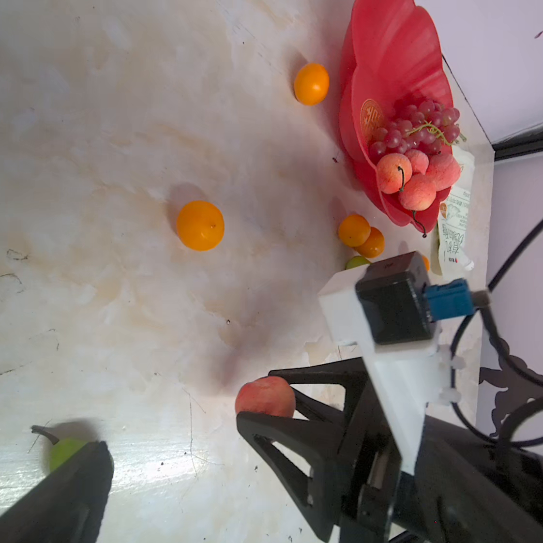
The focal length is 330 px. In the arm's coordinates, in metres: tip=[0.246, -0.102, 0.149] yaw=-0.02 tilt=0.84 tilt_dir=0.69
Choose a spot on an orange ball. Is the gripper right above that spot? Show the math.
Orange ball: at (199, 216)
Going straight down, the gripper lands at: (109, 372)
Gap right in the image ≈ 0.045 m
Gap up in the image ≈ 0.093 m
Image right, in the arm's axes = (cos(yaw), sin(yaw)) = (cos(-0.02), sin(-0.02)) = (1.000, -0.020)
Image up, in the arm's axes = (-sin(yaw), cos(yaw)) = (0.020, 1.000)
Move = gap right * image right + gap up * image up = 0.045 * (1.000, -0.020) + 0.093 * (0.020, 1.000) = (0.047, 0.092) m
New position = tip + move = (0.246, -0.102) + (0.047, 0.092) = (0.293, -0.010) m
Distance to move = sqrt(0.047^2 + 0.092^2) = 0.103 m
Lined up (within 0.02 m)? 0.103 >= 0.02, so no
